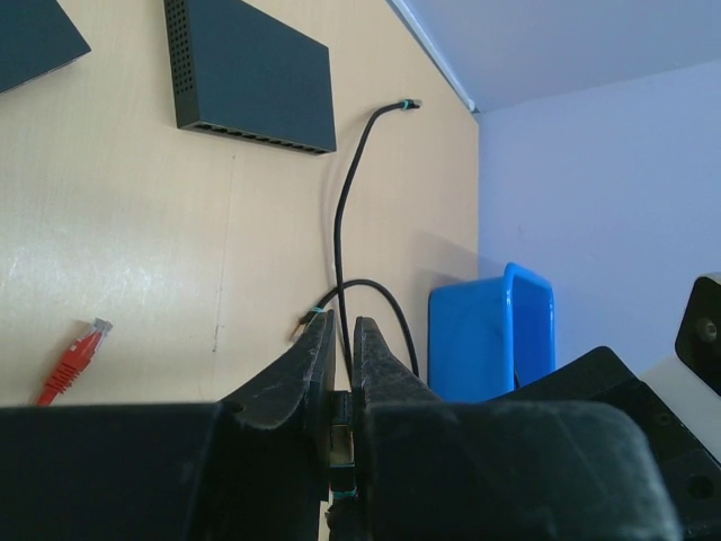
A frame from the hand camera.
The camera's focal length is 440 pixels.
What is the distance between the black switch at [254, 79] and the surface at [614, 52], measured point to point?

The distance from the black switch at [254, 79] to the surface at [614, 52] is 62.7 cm.

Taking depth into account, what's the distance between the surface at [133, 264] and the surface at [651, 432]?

The distance of the surface at [133, 264] from the surface at [651, 432] is about 28.4 cm.

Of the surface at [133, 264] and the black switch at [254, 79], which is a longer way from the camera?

Seen from the camera, of the surface at [133, 264] and the black switch at [254, 79] the further one is the black switch at [254, 79].

